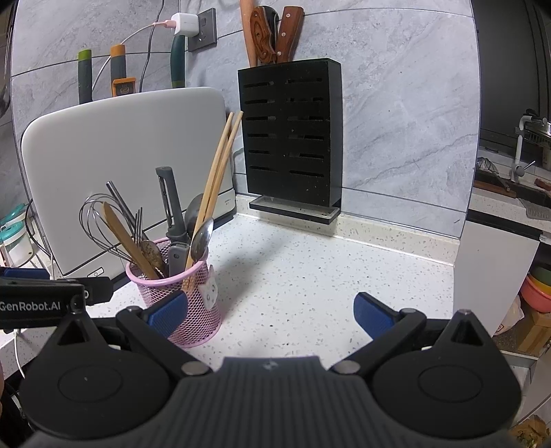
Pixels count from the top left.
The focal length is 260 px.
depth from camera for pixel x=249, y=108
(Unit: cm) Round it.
40
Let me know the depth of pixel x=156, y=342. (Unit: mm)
67
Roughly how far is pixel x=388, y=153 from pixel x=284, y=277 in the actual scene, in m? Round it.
0.25
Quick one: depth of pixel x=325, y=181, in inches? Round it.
15
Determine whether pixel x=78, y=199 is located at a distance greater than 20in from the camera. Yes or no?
no
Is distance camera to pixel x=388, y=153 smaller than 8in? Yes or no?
no
